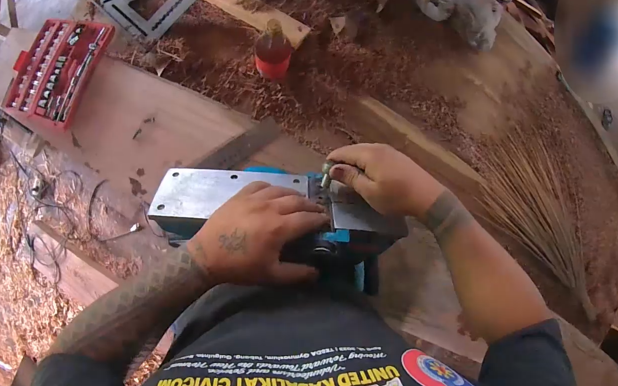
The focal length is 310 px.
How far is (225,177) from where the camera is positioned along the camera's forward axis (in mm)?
442

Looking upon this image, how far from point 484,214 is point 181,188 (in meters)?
0.68

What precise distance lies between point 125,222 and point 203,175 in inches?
47.30

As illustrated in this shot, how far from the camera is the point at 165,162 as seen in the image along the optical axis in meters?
0.53

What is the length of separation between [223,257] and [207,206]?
10.6 cm

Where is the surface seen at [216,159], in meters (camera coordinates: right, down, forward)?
(-0.167, -0.063, 0.542)

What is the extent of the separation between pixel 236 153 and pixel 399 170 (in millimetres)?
303

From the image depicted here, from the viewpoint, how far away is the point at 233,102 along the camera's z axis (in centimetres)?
63.2

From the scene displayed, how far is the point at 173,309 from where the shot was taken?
312mm

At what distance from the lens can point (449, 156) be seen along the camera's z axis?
0.69 metres

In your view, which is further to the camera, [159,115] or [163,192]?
[159,115]

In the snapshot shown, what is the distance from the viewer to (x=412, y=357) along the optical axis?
0.782 feet

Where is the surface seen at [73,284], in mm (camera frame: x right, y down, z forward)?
(-1274, 444, 1243)

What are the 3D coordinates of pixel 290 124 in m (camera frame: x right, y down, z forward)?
(-0.039, -0.145, 0.639)

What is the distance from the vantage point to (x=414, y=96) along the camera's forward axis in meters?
0.68

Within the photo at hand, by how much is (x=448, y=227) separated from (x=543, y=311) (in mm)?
172

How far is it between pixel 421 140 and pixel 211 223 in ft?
1.75

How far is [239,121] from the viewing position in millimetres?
546

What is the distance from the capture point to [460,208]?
0.36 meters
